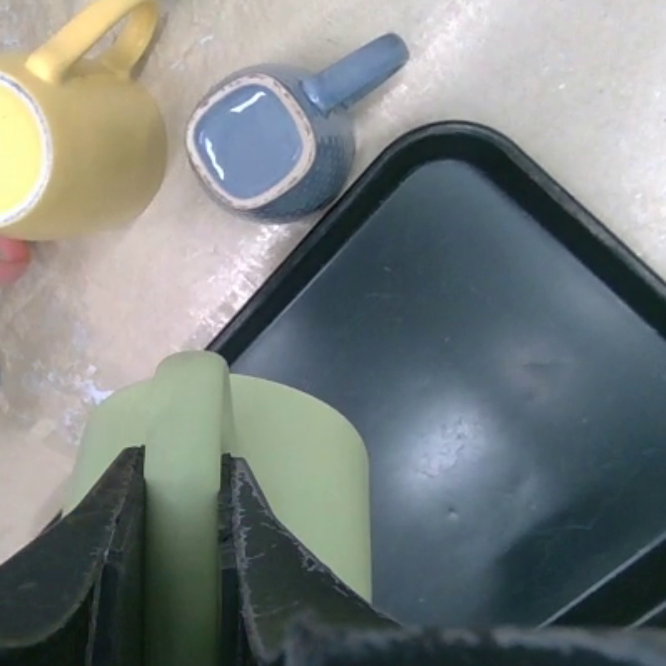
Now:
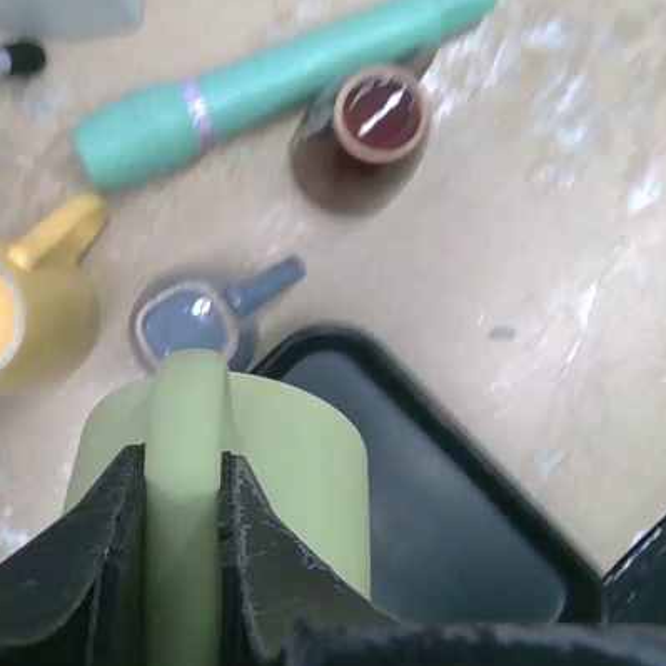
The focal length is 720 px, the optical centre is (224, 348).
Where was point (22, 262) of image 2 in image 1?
[44, 75]
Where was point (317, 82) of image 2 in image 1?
out of view
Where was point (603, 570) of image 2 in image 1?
out of view
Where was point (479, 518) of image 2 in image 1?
[646, 356]
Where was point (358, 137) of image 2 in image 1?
out of view
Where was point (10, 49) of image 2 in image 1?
out of view
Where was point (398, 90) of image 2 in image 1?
out of view
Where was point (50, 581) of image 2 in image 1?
on the gripper
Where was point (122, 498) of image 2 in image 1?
on the gripper
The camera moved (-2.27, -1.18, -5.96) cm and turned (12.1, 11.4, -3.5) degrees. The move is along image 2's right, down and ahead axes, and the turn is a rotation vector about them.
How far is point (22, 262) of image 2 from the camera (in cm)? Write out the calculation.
Same point in image 1: (44, 75)
Lens distortion: small
Without the rotation = (44, 75) rotated by (-12.1, -11.4, 3.5) degrees = (-90, 211)
Shift in x = -90 - 22 = -112 px
Pixels from centre = -90 - 224 = -314 px
Depth = (focal length × move right - pixels from centre × move ahead) / shift = (720 × (-2.27) - (-314) × (-5.96)) / (-112) = (-1634.4 - 1871.44) / (-112) = -3505.84 / (-112) = 31.3 cm
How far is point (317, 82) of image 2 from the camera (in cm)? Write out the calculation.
Same point in image 1: out of view, so can't triangulate
Depth by eye ≈ 36.8 cm
